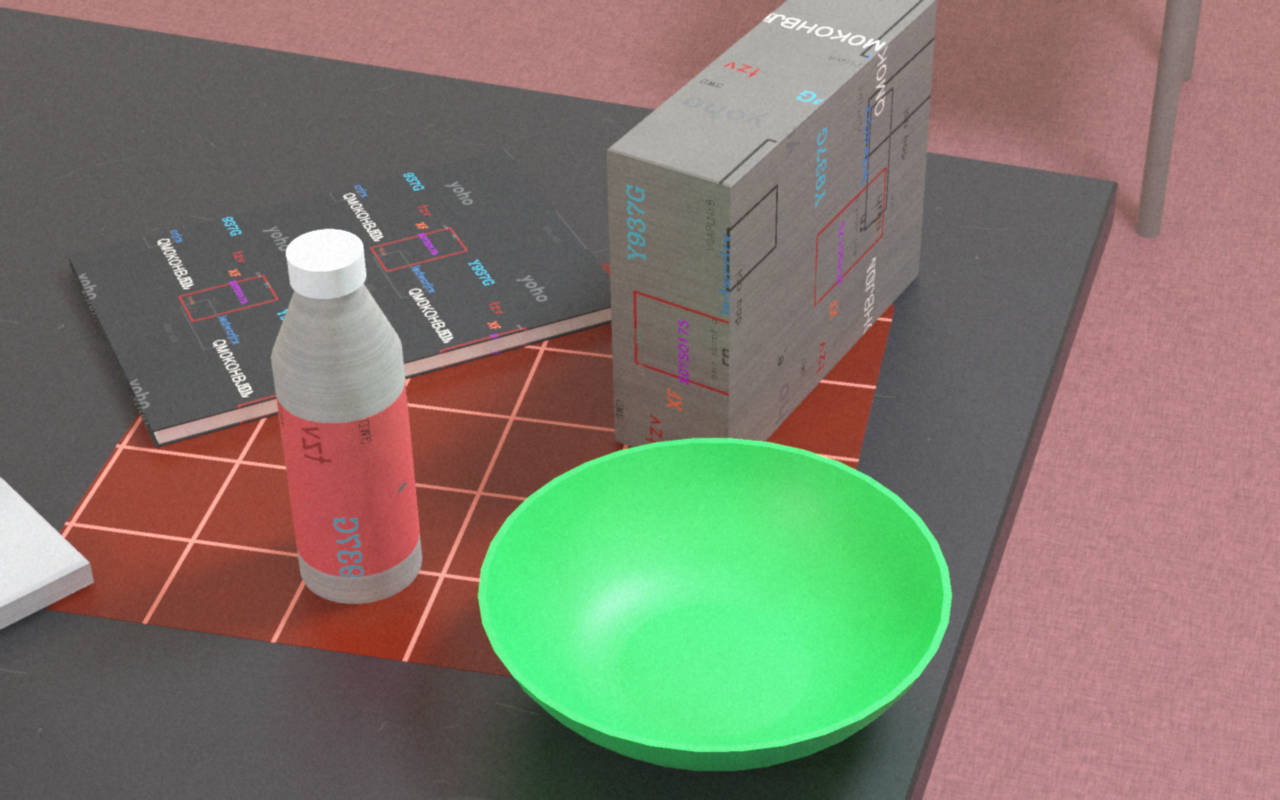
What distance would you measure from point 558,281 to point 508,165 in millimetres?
118

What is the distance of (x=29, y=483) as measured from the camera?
1045 mm

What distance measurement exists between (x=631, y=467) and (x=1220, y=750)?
3.791ft

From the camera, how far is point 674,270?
0.985 meters

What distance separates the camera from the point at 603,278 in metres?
1.153

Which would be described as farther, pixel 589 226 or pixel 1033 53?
pixel 1033 53

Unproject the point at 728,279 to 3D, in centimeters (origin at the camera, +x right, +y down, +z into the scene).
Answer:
(3.7, -5.1, 97.1)

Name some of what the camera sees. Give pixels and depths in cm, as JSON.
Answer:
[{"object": "bottle", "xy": [345, 427], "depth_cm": 91.9}, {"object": "bowl", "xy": [714, 601], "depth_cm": 96.6}]

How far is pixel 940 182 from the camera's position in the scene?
48.92 inches

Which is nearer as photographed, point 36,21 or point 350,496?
point 350,496

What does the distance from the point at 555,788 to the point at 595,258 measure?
1.175 feet

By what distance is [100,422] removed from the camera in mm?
1081

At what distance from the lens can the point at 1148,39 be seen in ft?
9.895

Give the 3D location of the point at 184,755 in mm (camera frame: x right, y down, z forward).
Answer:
(-180, 140, 905)

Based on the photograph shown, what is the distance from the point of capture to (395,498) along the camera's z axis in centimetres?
95.3

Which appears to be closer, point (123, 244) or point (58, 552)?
point (58, 552)

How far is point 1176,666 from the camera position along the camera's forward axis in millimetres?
2063

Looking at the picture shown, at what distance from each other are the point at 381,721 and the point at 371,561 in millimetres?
76
